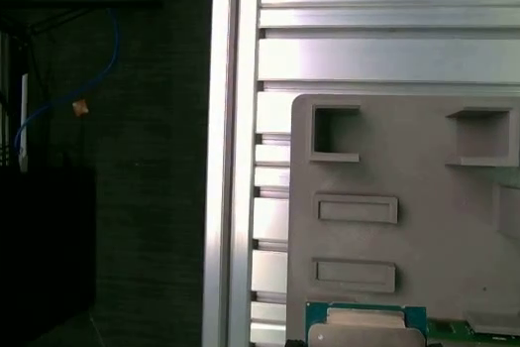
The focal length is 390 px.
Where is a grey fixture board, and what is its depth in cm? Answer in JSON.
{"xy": [457, 267], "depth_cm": 27.0}
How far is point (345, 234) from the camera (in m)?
0.278
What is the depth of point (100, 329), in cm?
115.8
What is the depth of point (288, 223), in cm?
28.4
